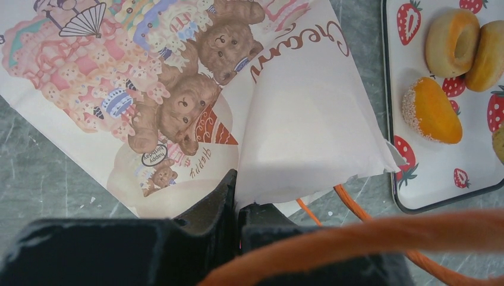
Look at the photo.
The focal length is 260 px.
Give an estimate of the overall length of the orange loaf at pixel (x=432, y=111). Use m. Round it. 0.10 m
